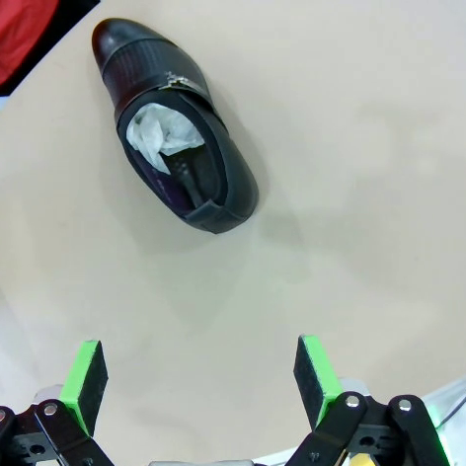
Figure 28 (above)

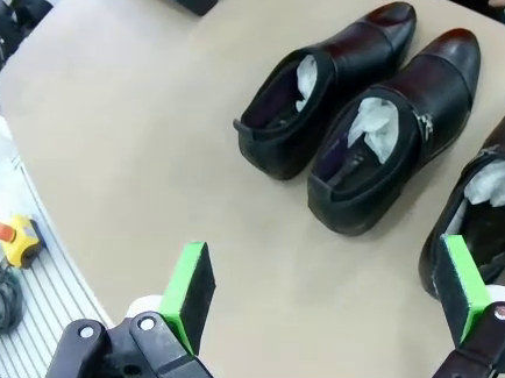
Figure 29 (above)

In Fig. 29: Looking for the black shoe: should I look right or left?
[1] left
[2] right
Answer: 2
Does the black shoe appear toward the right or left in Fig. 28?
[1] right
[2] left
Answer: 2
